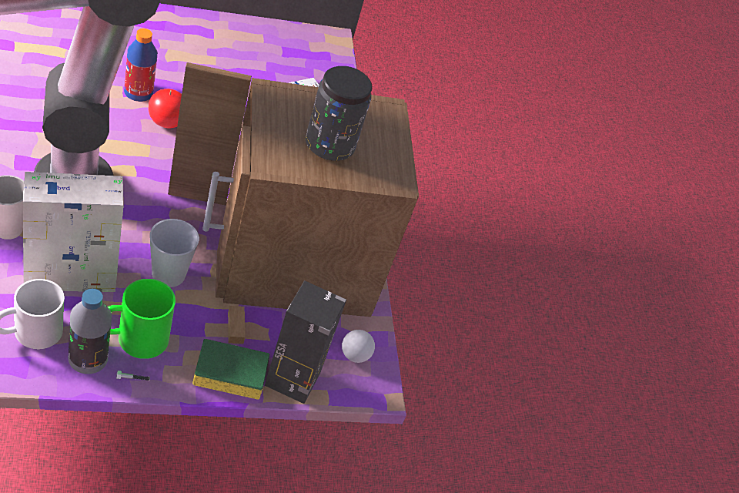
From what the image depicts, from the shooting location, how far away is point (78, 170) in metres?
1.84

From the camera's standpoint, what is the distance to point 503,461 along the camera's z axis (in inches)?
102.91

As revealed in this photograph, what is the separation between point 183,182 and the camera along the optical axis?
1.94 meters

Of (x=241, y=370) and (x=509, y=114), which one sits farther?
(x=509, y=114)

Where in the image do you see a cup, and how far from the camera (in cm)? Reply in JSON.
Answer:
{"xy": [172, 243], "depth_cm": 183.4}

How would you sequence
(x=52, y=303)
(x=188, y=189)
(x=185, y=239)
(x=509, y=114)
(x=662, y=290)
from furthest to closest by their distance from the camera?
(x=509, y=114)
(x=662, y=290)
(x=188, y=189)
(x=185, y=239)
(x=52, y=303)

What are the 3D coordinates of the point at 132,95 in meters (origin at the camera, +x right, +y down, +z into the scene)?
(-0.478, -0.305, 2.109)

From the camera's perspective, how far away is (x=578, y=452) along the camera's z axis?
8.816 feet

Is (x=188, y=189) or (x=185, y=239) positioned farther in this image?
(x=188, y=189)

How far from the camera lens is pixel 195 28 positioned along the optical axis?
2.32 metres

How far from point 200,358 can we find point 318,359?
205 millimetres

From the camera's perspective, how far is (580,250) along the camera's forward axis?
3.18 meters

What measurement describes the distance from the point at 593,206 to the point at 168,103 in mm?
1708

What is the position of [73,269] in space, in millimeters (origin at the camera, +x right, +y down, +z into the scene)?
(-490, 38, 1732)

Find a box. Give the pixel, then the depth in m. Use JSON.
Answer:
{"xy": [72, 229], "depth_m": 1.660}

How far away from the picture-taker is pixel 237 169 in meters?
1.68

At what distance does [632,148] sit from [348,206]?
7.032 feet

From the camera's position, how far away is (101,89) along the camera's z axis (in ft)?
5.64

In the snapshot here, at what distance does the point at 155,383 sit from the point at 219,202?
421mm
